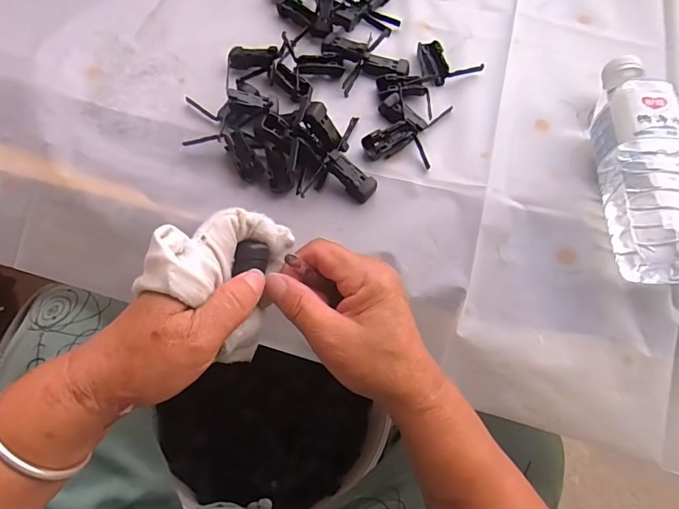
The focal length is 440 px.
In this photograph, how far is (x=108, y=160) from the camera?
36.9cm

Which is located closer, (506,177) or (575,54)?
(506,177)

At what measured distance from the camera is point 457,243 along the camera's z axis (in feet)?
1.16

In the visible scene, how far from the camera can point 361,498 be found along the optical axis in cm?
40.5

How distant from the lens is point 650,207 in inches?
12.96

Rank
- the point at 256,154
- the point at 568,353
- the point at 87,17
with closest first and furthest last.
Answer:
the point at 568,353
the point at 256,154
the point at 87,17

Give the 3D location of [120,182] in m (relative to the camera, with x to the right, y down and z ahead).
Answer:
(-0.182, -0.060, 0.363)

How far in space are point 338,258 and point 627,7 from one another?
1.594ft

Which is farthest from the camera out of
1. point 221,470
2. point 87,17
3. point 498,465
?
point 221,470

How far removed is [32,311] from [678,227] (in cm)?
51.5

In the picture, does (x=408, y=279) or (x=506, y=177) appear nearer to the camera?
(x=408, y=279)

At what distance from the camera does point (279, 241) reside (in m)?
0.27

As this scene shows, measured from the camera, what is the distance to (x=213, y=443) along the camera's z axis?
50.6 cm

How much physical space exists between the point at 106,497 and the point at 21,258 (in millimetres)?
209

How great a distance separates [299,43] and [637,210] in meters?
0.34

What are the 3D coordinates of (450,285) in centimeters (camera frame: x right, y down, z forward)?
(8.6, 2.4, 33.9)

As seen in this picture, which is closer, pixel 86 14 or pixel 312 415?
pixel 86 14

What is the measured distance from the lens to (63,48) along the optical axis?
0.41 meters

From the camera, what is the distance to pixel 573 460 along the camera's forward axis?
781 millimetres

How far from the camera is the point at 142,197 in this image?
360mm

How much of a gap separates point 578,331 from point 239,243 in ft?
0.85

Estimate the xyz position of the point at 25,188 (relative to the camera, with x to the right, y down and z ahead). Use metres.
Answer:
(-0.262, -0.055, 0.364)

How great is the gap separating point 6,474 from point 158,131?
0.922 ft
